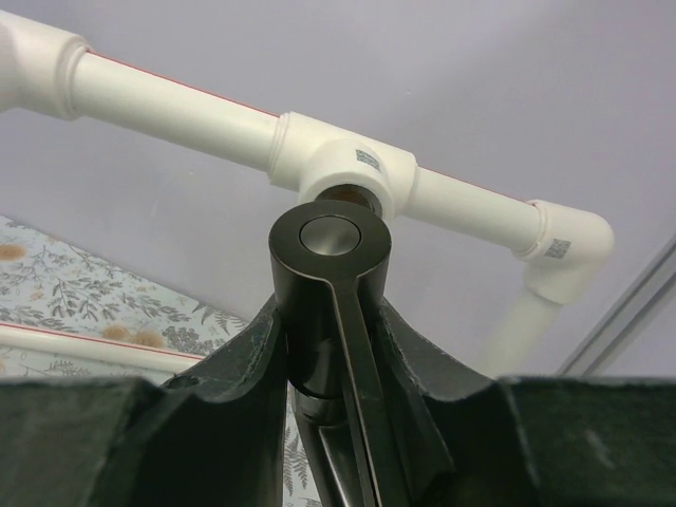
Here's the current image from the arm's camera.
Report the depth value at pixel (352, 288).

Around 0.097 m.

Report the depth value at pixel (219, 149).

Around 0.177 m.

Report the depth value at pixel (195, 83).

Around 0.510 m.

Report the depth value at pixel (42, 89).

Around 0.160 m.

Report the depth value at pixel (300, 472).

Around 0.466 m.

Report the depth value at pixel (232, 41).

Around 0.480 m.

